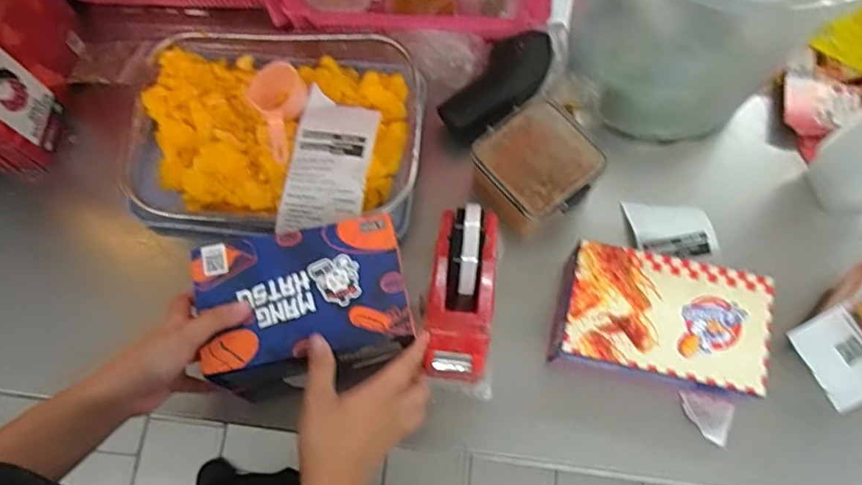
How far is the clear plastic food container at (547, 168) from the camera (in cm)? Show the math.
Endpoints: (486, 204), (582, 127)
Physical size ≈ 12.4 cm
Size in the image = √((582 - 486)² + (204 - 127)²) = 123 px
Focal length ≈ 550 px
Depth = focal length × physical size / size in the image = 550 × 12.4 / 123 = 55.4 cm
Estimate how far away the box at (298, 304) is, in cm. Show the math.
Endpoints: (197, 358), (412, 318)
Physical size ≈ 19.2 cm
Size in the image = √((412 - 197)² + (358 - 318)²) = 219 px
Depth = focal length × physical size / size in the image = 550 × 19.2 / 219 = 48.2 cm
